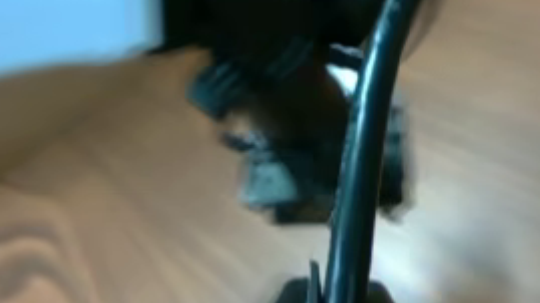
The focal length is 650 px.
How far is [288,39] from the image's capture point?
28.7 cm

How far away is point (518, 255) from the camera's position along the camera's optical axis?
1.619ft

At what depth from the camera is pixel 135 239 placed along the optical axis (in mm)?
678

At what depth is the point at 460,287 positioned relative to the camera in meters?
0.497

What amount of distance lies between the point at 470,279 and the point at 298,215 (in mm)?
173

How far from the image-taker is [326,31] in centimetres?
31.8

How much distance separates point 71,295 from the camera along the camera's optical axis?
2.169ft

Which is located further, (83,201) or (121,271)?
(83,201)

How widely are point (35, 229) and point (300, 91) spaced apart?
531 mm

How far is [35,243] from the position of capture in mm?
737

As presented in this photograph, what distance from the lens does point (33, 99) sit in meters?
0.844

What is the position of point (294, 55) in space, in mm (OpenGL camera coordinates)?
(11, 44, -292)

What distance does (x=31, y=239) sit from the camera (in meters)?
0.742

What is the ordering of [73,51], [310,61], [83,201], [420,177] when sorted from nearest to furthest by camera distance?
[73,51] < [310,61] < [420,177] < [83,201]

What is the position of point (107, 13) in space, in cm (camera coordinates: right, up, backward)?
(-5.8, 5.1, -23.9)

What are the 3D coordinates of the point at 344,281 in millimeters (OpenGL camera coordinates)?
(10, -17, -88)

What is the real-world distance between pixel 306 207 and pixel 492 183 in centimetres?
22.6

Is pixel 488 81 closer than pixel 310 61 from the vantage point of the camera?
No

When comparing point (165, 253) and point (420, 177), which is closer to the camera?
point (420, 177)

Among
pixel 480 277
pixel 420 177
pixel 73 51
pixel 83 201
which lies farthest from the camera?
pixel 83 201

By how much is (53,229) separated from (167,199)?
0.451 ft

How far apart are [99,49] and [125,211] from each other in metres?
0.487

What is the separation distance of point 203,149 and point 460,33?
30.9 cm
